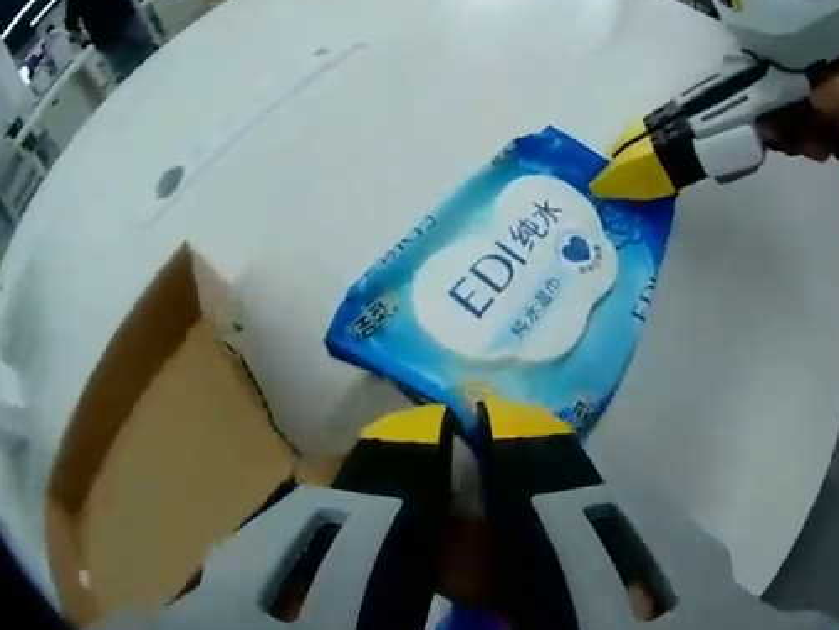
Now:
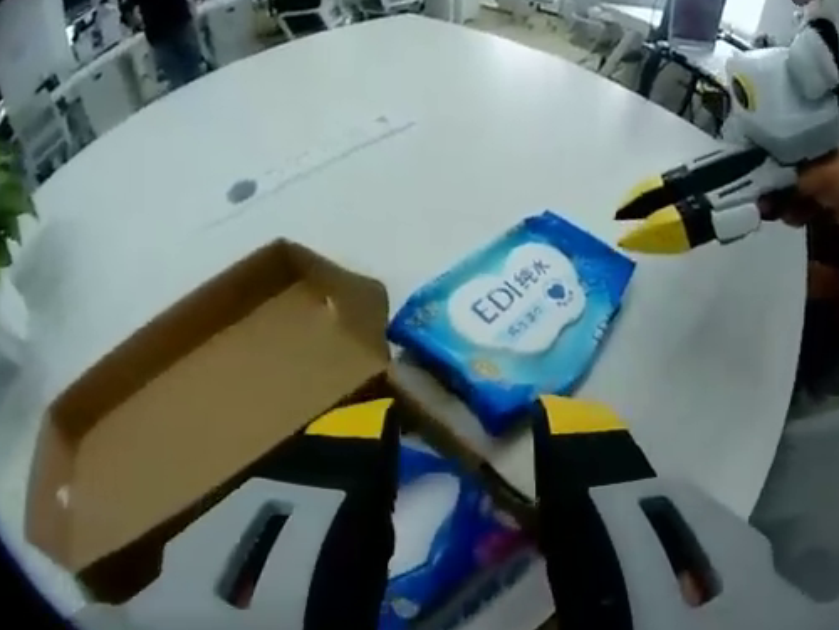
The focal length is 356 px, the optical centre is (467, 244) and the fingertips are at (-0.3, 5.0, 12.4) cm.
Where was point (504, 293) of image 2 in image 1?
[497, 261]
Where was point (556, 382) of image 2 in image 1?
[592, 396]
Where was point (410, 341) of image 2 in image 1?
[361, 361]
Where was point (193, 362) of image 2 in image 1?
[146, 407]
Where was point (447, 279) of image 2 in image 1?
[406, 251]
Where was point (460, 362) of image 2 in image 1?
[440, 388]
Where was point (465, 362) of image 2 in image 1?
[448, 387]
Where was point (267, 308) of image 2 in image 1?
[191, 338]
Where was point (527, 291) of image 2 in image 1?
[533, 254]
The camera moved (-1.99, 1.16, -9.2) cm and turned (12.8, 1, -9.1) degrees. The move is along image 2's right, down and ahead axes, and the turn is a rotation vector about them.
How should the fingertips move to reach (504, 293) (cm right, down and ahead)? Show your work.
Same point in image 1: (497, 261)
Lens distortion: small
Without the rotation = (497, 261) rotated by (-12.8, -1, 9.1) degrees = (482, 347)
Shift in y = 347 − 293 = 54 px
Pixels from centre = 347 − 244 = 103 px
Depth = (focal length × move down − pixels from centre × move ahead) ÷ shift = (356 × 1.16 − 103 × (-9.2)) ÷ 54 = (412.96 − (-947.6)) ÷ 54 = 1360.56 ÷ 54 = 25.2 cm
Right of the camera = (x − centre x) × depth ÷ focal length = (504 − 467) × 25.2 ÷ 356 = 2.6 cm
Down from the camera = (y − centre y) × depth ÷ focal length = (293 − 244) × 25.2 ÷ 356 = 3.5 cm
Offset = (right, down, depth) − fingertips = (2.6, 3.5, 25.2) − (-0.3, 5.0, 12.4) = (2.9, -1.5, 12.8) cm
Would closing now pinch that exact spot? no
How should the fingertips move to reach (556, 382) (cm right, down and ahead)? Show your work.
Same point in image 1: (592, 396)
Lens distortion: noticeable, but triangulation still works here
Without the rotation = (592, 396) rotated by (-12.8, -1, 9.1) degrees = (566, 521)
Shift in y = 521 − 382 = 139 px
Pixels from centre = 521 − 244 = 277 px
Depth = (focal length × move down − pixels from centre × move ahead) ÷ shift = (356 × 1.16 − 277 × (-9.2)) ÷ 139 = (412.96 − (-2548.4)) ÷ 139 = 2961.36 ÷ 139 = 21.3 cm
Right of the camera ≈ 5.7 cm
Down from the camera ≈ 8.9 cm
Offset = (right, down, depth) − fingertips = (5.7, 8.9, 21.3) − (-0.3, 5.0, 12.4) = (6.0, 3.9, 8.9) cm
Would closing now pinch that exact spot? no
